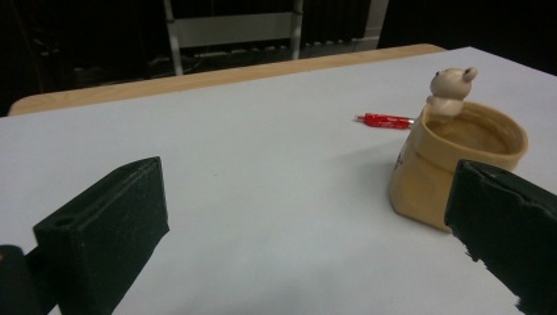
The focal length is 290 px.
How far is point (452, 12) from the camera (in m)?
0.986
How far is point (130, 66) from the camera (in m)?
1.717
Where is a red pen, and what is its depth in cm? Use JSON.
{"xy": [380, 121], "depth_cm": 33.4}
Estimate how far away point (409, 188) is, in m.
0.212
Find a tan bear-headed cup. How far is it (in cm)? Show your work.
Pixel: (482, 137)
Edges: (426, 224), (485, 106)
Apparent span = √((485 - 426)² + (224 - 106)²) = 132 px
True span ≈ 10.2 cm
Distance = focal length · true span / apparent span = 290 · 10.2 / 132 = 22.4 cm
